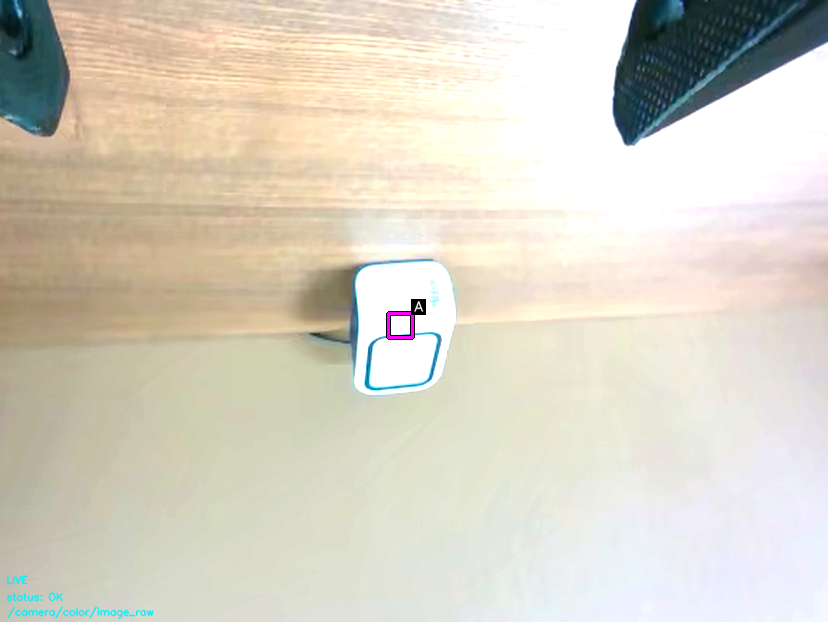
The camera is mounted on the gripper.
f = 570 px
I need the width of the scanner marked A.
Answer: Approximately 9 cm.
